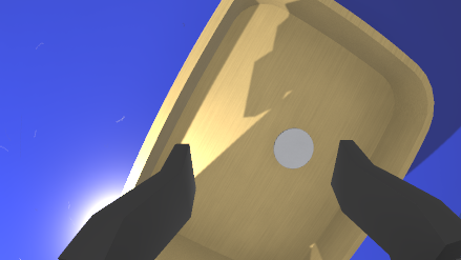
How far forward, along the gripper's axis, is the tray at (243,116) from the tips of the jaws, in centimeters? Reply in plain English. Estimated 4.6 cm.
Advance the TCP 6 cm along its approach direction: would it remain short of the coin at (293,147)? Write 1 for yes and 0 for no. 0
How much up-down offset separates the surface at (120,0) from the TCP's approach line in the tool frame, in centimeters? Reply in plain English. About 7.0 cm up.
Is moving up or moving down in the wrist cam view what aims the gripper at the surface at (223,82)? Reply in plain English. Up in the wrist-cam view.
In tool terms, how much left/right and up/down until the tool tip points at the tray at (243,116), in centimeters? Reply in plain English. Translate 0.9 cm left and 0.1 cm up.
How far forward until the jaws are level with the surface at (223,82), in centimeters? Reply in plain English. The surface at (223,82) is 5.3 cm ahead.
Sideways, where's the coin at (293,147) compared to the fingertips, in centimeters? Reply in plain English. It's 2.0 cm right.
